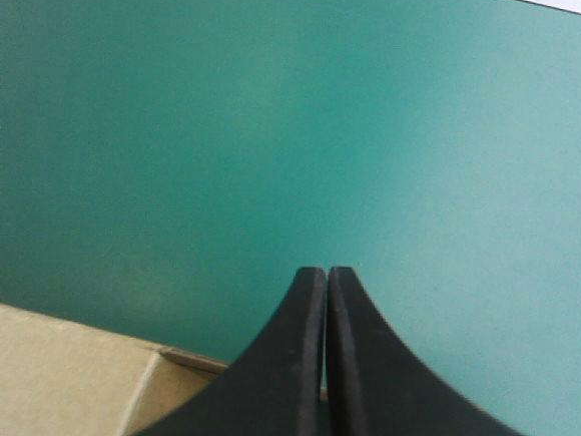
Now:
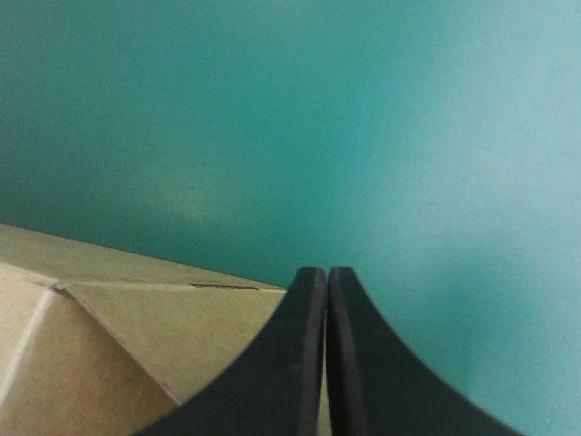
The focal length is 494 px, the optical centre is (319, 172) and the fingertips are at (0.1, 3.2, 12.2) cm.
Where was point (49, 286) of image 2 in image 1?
[156, 350]
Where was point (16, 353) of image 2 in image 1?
[131, 402]
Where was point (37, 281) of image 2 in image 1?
[146, 347]
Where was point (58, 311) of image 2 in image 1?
[160, 370]
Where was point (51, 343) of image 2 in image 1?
[153, 396]
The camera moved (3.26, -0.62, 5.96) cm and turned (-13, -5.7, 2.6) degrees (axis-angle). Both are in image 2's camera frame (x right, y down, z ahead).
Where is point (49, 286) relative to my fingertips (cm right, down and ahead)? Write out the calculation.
Match in image 1: (156, 350)
Lens distortion: small
Without the rotation = (156, 350) rotated by (13, 5.7, -2.6) degrees = (221, 234)
Shift in x = 221 - 49 = 172 px
Pixels from centre = 221 - 319 = -98 px
Depth = (focal length × move right - pixels from centre × move ahead) / shift = (494 × 3.26 - (-98) × 5.96) / 172 = (1610.44 - (-584.08)) / 172 = 2194.52 / 172 = 12.8 cm
Right of the camera = (x - centre x) × depth / focal length = (49 - 319) × 12.8 / 494 = -7.0 cm
Down from the camera = (y - centre y) × depth / focal length = (286 - 172) × 12.8 / 494 = 3.0 cm
Offset = (right, down, depth) - fingertips = (-7.0, 3.0, 12.8) - (0.1, 3.2, 12.2) = (-7.1, -0.2, 0.6) cm
Would the fingertips close on that exact spot? no
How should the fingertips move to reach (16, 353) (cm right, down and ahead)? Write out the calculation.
Match in image 1: (131, 402)
Lens distortion: small
Without the rotation = (131, 402) rotated by (13, 5.7, -2.6) degrees = (204, 278)
Shift in x = 204 - 16 = 188 px
Pixels from centre = 204 - 319 = -115 px
Depth = (focal length × move right - pixels from centre × move ahead) / shift = (494 × 3.26 - (-115) × 5.96) / 188 = (1610.44 - (-685.4)) / 188 = 2295.84 / 188 = 12.2 cm
Right of the camera = (x - centre x) × depth / focal length = (16 - 319) × 12.2 / 494 = -7.5 cm
Down from the camera = (y - centre y) × depth / focal length = (353 - 172) × 12.2 / 494 = 4.5 cm
Offset = (right, down, depth) - fingertips = (-7.5, 4.5, 12.2) - (0.1, 3.2, 12.2) = (-7.6, 1.3, 0.0) cm
Would the fingertips close on that exact spot? no
